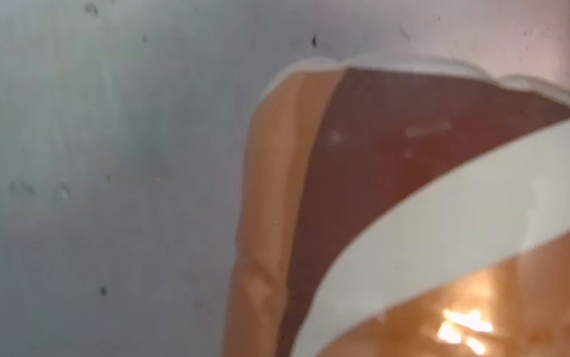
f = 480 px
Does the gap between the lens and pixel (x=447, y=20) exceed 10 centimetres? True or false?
true
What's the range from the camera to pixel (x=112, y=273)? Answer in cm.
Close to 13.2 centimetres.
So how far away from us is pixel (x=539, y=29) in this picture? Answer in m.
Its depth is about 0.150 metres.
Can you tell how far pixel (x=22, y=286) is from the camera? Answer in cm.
Estimated at 13.1 centimetres.
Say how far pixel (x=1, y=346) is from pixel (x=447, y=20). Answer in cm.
Just about 14.6 centimetres.
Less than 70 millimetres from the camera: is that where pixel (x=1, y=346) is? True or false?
false
